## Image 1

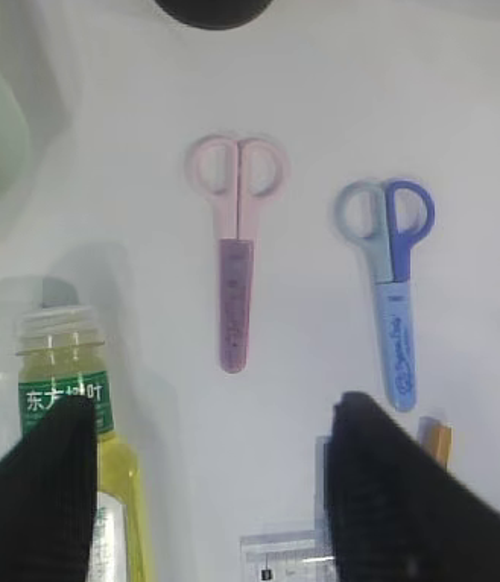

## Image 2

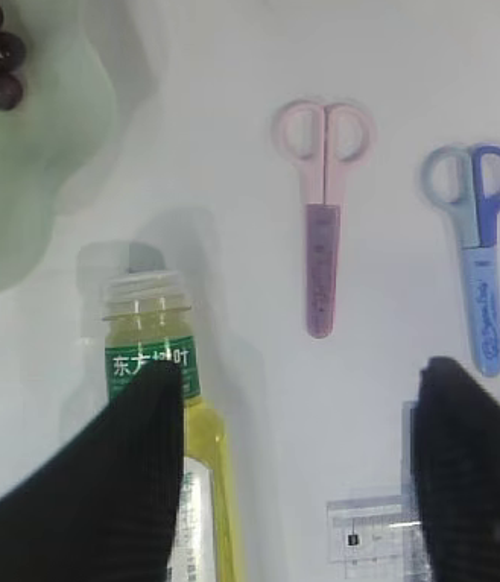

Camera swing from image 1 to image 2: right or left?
left
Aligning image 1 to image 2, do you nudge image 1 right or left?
right
